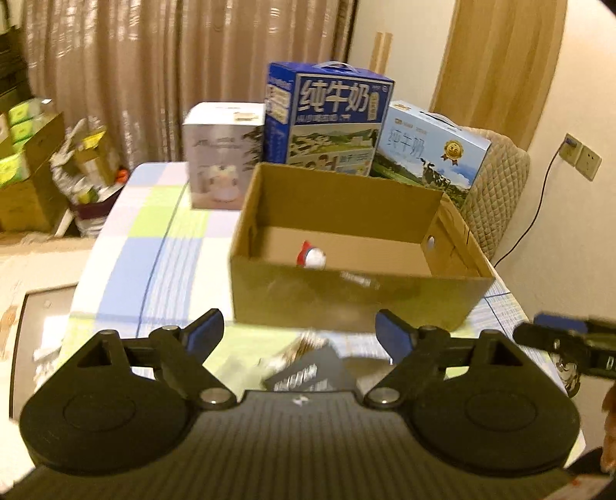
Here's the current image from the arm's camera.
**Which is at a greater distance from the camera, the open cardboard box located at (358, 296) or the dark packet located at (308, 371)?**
the open cardboard box

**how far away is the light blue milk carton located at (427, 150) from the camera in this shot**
approximately 23.5 inches

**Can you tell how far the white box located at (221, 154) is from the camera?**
approximately 18.2 inches

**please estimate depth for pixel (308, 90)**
approximately 15.8 inches

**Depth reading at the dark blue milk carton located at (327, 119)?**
approximately 18.0 inches

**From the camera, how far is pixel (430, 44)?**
approximately 23.9 inches

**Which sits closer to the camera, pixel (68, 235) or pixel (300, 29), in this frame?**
pixel (68, 235)

